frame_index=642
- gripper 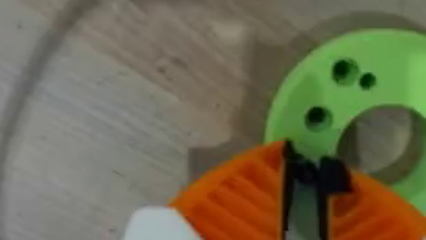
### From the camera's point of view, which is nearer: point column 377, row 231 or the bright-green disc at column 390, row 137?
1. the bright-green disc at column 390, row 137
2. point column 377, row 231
2

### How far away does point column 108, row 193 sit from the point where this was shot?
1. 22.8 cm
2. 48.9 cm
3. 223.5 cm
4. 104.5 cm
1

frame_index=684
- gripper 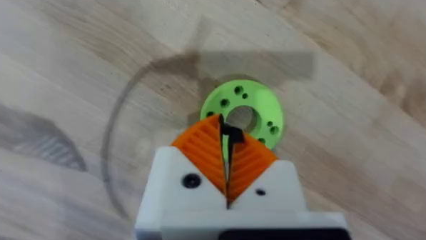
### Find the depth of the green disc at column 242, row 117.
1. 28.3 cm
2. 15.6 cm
1

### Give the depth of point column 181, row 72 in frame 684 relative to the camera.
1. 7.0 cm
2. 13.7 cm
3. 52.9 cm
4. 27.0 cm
4

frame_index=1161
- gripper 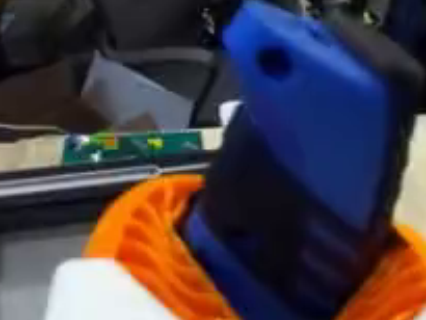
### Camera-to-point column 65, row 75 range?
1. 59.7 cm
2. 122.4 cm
2

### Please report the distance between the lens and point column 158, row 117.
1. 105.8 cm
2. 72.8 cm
1

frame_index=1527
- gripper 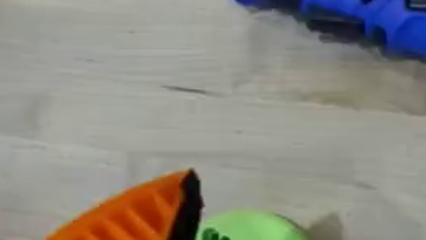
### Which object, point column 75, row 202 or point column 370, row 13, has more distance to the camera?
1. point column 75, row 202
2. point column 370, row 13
1

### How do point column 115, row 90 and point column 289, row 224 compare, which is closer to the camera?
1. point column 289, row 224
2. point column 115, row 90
1

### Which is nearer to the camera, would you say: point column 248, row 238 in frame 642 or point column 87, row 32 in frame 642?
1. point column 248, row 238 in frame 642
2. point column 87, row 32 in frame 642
1

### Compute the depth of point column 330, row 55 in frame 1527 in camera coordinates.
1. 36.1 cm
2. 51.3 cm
1

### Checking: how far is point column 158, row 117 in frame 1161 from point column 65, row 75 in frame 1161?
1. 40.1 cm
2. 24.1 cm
2

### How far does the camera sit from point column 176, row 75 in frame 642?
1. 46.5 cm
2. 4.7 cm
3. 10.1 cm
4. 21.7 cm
4

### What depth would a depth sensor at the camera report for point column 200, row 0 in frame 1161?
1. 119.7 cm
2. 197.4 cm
2

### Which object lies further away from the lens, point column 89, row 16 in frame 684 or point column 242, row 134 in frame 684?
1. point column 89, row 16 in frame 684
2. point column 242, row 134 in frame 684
1

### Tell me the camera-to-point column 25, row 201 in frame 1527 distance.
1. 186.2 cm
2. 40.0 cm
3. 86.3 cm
2

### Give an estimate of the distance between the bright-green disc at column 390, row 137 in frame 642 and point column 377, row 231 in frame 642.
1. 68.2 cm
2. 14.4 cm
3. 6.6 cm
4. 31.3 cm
3

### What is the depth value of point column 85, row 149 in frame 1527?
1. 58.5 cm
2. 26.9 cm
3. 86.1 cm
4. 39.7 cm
4

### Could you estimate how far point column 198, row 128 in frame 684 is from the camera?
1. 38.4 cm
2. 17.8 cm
2

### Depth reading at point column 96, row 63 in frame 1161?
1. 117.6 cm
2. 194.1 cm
1

